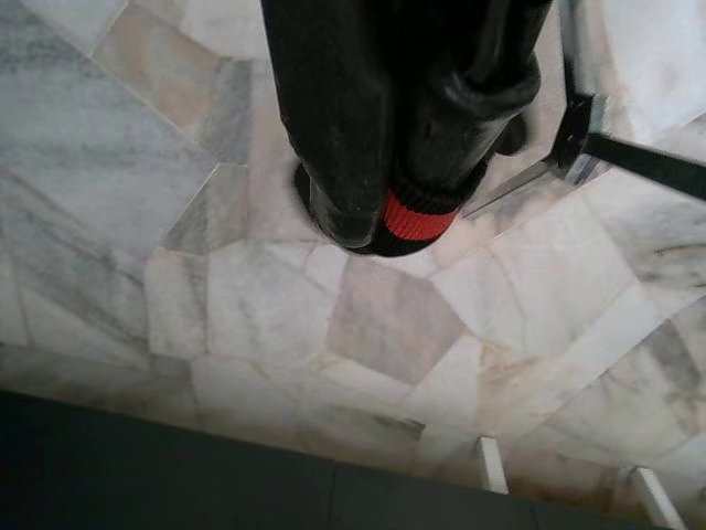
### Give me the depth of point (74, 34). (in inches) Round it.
26 in from the camera.

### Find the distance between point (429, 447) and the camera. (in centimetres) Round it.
Approximately 107 cm.

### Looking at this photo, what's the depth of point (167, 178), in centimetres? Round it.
The depth is 76 cm.

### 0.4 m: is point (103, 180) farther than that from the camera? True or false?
True

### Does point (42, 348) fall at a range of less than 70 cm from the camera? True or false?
False

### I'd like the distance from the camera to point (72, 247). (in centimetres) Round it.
Looks like 85 cm.

